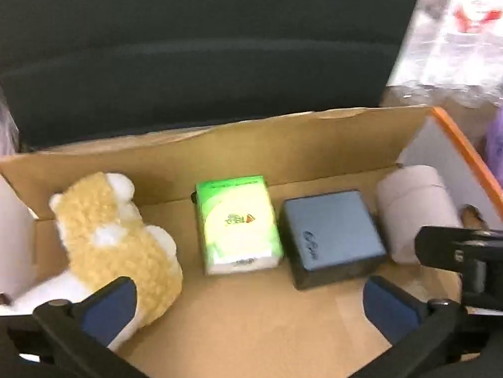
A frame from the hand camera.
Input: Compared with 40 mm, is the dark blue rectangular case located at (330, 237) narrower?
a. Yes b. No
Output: b. No
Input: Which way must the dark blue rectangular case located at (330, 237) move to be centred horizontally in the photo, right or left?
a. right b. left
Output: b. left
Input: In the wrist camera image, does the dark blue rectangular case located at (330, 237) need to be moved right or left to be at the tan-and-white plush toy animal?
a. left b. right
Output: a. left
